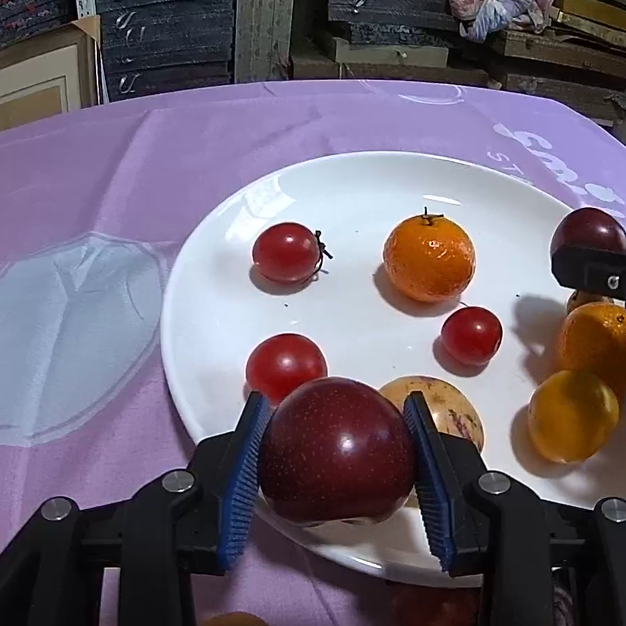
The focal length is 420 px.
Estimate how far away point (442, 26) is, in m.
1.047
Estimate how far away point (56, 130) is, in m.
0.406
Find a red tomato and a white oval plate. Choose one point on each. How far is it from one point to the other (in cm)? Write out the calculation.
Red tomato: pixel (284, 362), depth ≈ 15.5 cm
White oval plate: pixel (375, 337), depth ≈ 20.4 cm
Difference across the image ≈ 3.8 cm
Depth difference = 20.4 - 15.5 = 4.9 cm
Distance = √(difference across the image² + depth difference²) = √(3.8² + 4.9²) = 6.2 cm
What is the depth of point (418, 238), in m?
0.200
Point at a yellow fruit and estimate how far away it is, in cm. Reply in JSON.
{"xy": [572, 408], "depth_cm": 13.9}
